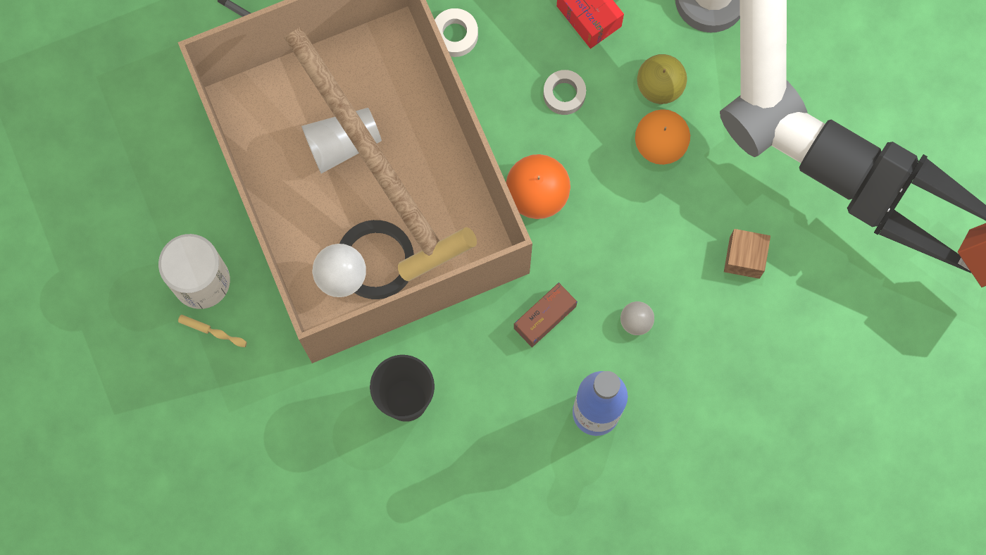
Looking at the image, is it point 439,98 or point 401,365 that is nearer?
point 401,365

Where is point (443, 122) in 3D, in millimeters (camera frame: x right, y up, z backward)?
(-65, 202, -2464)

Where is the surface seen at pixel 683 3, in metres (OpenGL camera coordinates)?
(0.248, 0.356, -2.465)

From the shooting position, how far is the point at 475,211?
2439 mm

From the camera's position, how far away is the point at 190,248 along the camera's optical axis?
2.319 m

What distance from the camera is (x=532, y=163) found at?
2383 millimetres

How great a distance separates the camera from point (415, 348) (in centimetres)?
240.5

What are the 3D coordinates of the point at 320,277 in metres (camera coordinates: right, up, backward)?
(-0.214, 0.000, -2.340)

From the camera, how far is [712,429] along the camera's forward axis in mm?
2383

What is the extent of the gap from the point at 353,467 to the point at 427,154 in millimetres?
415

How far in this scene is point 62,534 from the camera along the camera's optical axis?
2.355 metres

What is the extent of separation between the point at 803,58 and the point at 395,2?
0.540 m

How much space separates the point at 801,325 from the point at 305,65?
706 millimetres

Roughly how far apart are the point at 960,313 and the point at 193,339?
0.979 metres

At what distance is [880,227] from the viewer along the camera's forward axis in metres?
2.290

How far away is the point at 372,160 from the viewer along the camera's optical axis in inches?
91.47

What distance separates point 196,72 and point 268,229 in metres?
0.231

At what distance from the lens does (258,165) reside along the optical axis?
245.1 centimetres

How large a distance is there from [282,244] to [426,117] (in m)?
0.251
